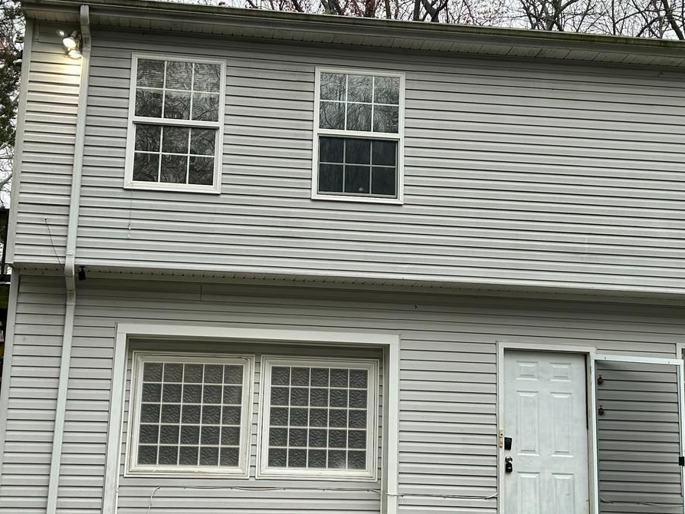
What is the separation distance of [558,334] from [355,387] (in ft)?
7.66

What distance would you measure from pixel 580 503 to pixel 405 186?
12.8 ft

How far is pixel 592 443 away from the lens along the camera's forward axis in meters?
11.8

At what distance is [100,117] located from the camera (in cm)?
1135

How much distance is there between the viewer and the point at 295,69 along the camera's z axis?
11.8 m

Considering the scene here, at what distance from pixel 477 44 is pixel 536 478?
4.80m

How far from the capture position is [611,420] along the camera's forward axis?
12.3 metres

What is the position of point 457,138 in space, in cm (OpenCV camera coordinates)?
(127, -132, 1192)

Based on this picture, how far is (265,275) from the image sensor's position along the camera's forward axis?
11.3m

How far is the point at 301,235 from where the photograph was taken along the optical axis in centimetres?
1142

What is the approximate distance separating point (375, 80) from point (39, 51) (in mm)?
3634

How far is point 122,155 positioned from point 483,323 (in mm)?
4293

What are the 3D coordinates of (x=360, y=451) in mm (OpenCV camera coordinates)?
(192, 2070, 11680)

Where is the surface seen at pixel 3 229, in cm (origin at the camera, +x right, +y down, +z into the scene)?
(-377, -31, 1200)

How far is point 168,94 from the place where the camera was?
38.0 ft

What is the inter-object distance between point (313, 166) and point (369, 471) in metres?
3.30

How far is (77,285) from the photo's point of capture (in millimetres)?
11207

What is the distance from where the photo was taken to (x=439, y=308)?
38.8 ft
